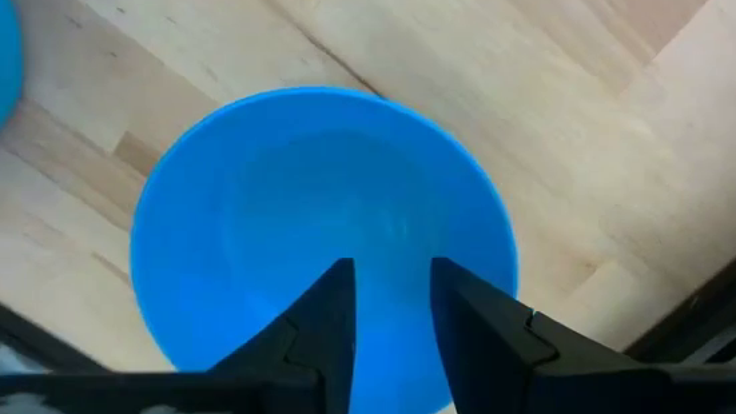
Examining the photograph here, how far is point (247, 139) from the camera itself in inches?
5.91

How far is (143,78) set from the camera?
0.532ft

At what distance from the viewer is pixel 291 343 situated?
0.064 m

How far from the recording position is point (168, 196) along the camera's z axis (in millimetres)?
133

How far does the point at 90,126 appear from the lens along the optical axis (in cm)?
16.9

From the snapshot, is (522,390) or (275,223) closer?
(522,390)

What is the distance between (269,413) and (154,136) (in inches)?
6.34

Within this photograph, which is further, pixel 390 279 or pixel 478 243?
pixel 390 279

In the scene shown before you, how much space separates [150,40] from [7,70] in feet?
0.163

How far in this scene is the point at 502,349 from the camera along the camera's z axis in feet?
0.222

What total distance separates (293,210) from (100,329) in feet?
0.371

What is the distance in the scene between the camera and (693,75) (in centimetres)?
15.2

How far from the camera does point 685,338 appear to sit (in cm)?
17.2

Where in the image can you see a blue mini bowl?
(323, 243)

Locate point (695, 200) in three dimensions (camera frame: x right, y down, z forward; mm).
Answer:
(125, -2, 166)

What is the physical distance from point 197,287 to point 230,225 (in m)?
0.028

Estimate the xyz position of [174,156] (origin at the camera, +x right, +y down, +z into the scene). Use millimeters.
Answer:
(-55, -14, 121)

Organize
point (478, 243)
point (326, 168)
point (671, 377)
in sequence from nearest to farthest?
1. point (671, 377)
2. point (478, 243)
3. point (326, 168)
